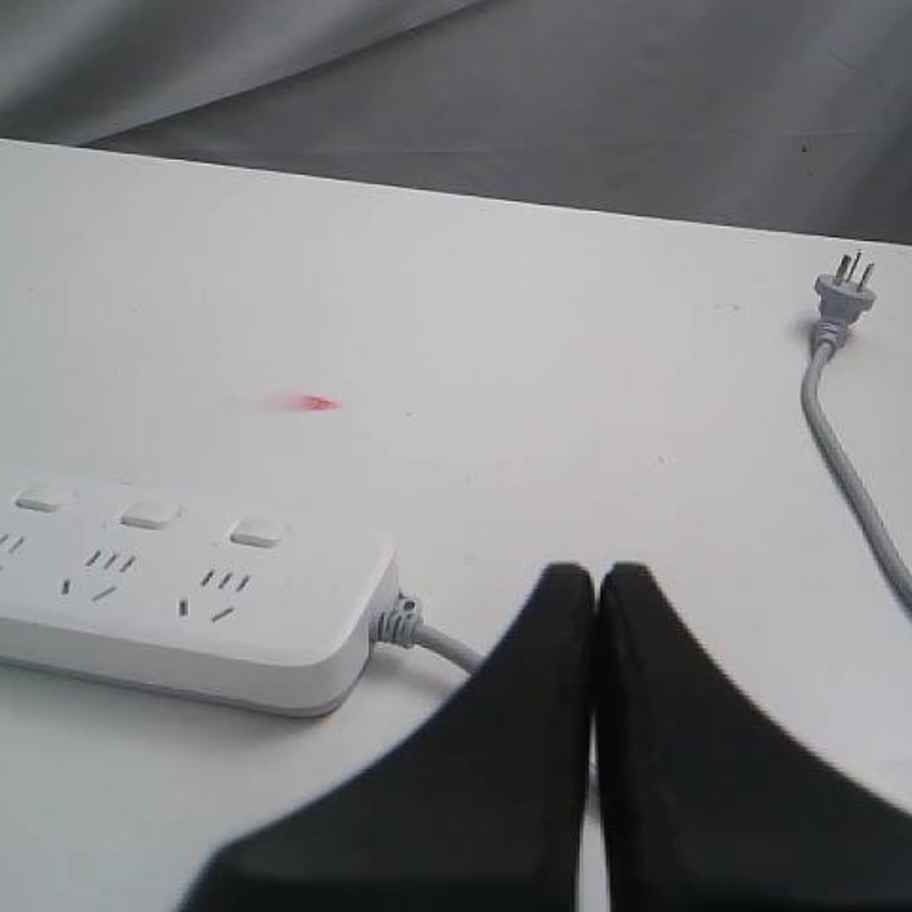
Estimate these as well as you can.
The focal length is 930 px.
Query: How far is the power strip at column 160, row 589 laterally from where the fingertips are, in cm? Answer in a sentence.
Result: The arm's lateral step to align the jaws with the power strip at column 160, row 589 is 13.7 centimetres left.
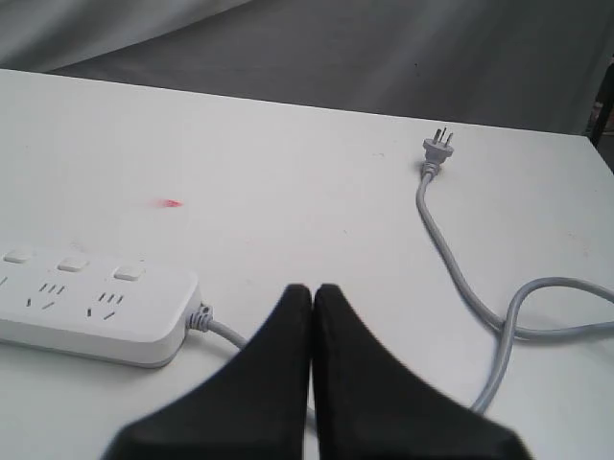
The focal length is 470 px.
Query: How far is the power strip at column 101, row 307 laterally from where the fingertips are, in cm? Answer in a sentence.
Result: The arm's lateral step to align the jaws with the power strip at column 101, row 307 is 12.9 centimetres left.
